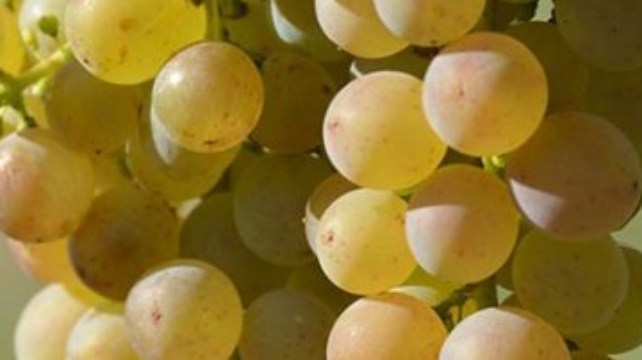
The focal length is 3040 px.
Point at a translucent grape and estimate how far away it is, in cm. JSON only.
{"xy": [576, 177], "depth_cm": 35.8}
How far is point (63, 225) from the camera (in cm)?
40.3
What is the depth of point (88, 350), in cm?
41.9
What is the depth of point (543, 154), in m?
0.361
